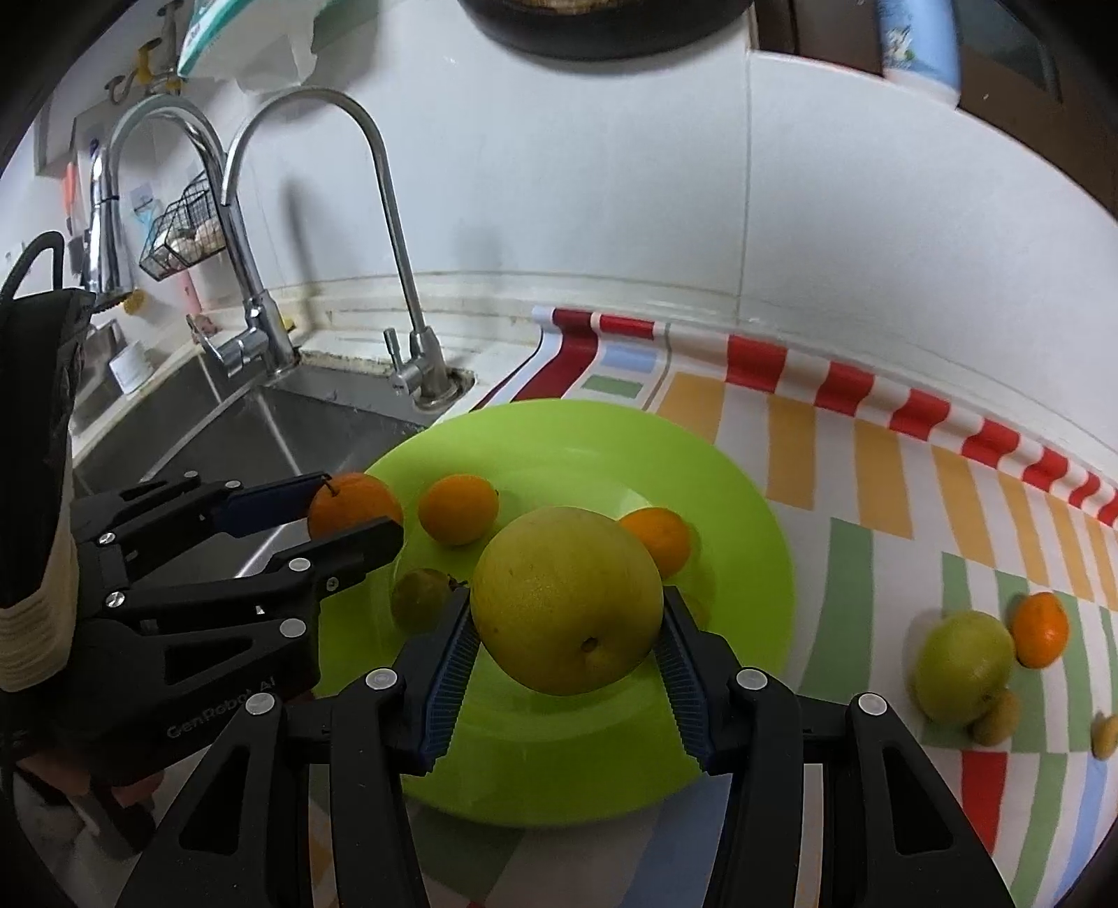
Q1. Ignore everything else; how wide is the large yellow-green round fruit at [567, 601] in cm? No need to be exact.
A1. 4 cm

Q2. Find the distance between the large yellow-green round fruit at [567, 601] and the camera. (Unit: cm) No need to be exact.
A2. 9 cm

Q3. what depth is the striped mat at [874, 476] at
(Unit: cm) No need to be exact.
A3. 22 cm

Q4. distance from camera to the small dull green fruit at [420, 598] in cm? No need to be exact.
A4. 15 cm

